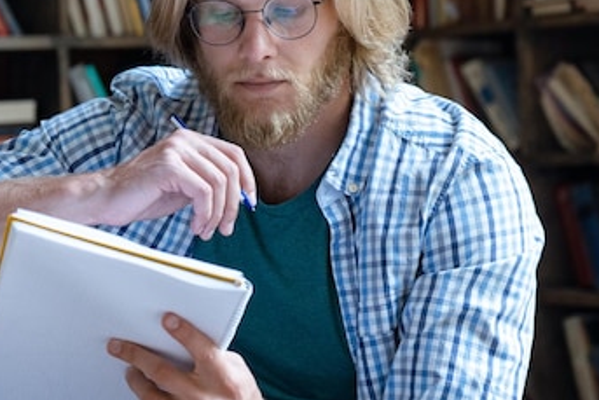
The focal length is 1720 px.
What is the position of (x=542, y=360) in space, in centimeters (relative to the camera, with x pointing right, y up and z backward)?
(57, -38, -409)

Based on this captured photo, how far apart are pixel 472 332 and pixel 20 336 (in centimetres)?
49

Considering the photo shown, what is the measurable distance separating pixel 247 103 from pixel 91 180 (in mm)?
258

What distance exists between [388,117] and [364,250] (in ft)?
0.58

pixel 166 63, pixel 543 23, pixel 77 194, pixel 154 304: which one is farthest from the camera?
pixel 543 23

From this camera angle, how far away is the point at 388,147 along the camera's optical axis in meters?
2.02

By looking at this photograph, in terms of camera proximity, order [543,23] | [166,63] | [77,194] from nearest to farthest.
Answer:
[77,194] < [166,63] < [543,23]

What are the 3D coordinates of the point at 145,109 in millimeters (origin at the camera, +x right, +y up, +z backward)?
(-196, 116, -2193)

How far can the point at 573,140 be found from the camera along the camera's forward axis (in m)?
3.99

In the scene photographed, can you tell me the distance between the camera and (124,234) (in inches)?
84.2

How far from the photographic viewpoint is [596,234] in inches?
157

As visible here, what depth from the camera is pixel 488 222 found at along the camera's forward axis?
1892 mm

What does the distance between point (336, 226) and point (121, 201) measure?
31cm

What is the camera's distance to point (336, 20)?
206 centimetres

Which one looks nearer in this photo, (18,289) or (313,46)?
(18,289)

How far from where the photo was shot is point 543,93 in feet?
13.1

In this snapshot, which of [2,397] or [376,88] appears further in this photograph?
[376,88]

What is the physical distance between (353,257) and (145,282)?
533mm

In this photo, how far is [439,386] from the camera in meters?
1.81

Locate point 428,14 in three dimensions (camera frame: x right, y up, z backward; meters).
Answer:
(0.32, 0.46, -4.28)

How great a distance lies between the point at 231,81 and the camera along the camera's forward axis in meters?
2.00

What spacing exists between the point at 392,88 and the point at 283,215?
0.69ft

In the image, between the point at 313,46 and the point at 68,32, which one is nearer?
the point at 313,46
